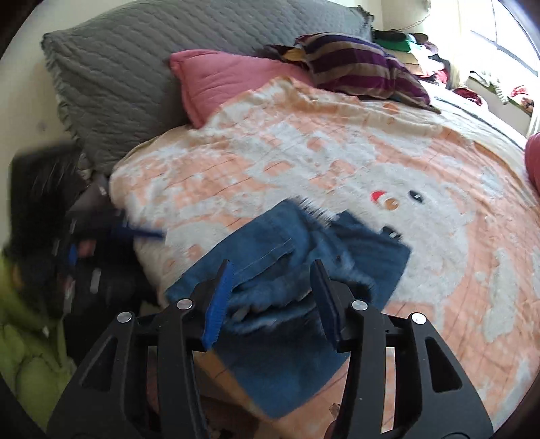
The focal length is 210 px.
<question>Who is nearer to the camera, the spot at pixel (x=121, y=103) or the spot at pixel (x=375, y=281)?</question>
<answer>the spot at pixel (x=375, y=281)</answer>
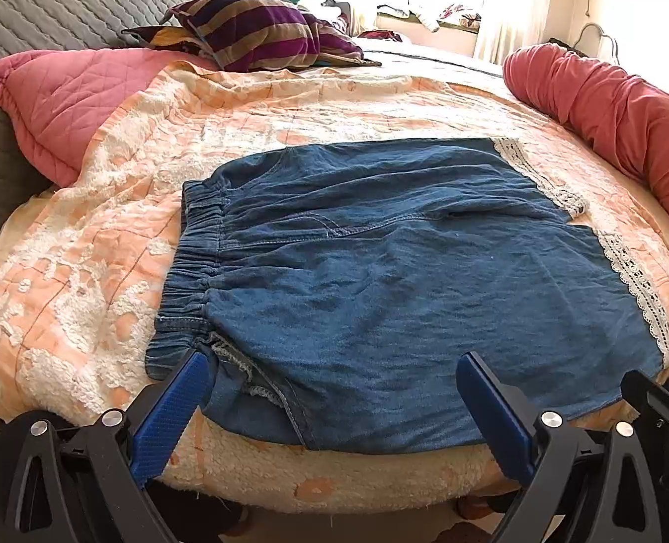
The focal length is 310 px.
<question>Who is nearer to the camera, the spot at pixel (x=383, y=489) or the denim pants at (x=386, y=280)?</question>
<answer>the spot at pixel (x=383, y=489)</answer>
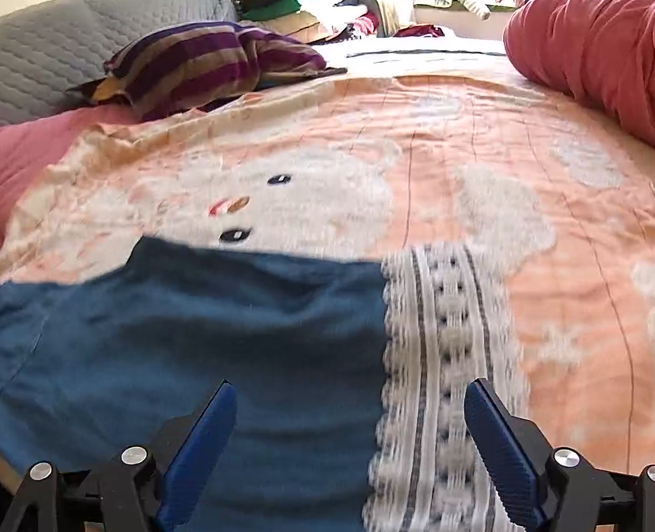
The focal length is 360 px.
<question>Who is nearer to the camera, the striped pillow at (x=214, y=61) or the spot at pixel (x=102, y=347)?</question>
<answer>the spot at pixel (x=102, y=347)</answer>
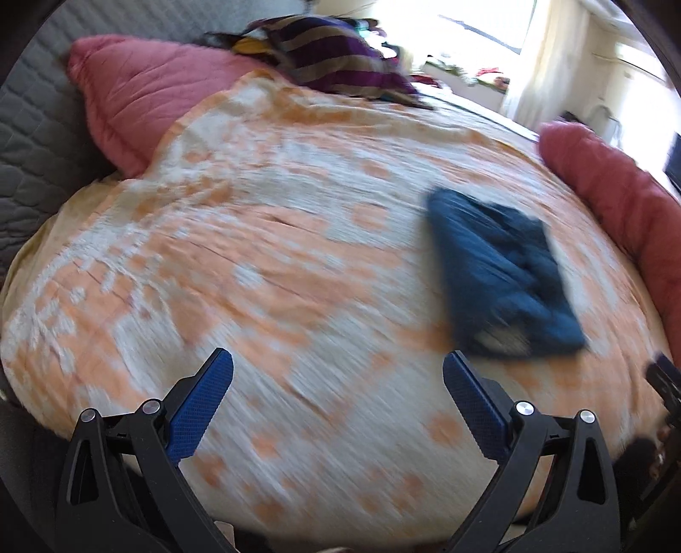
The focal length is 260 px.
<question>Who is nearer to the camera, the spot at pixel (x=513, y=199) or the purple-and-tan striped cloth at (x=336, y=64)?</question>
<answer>the spot at pixel (x=513, y=199)</answer>
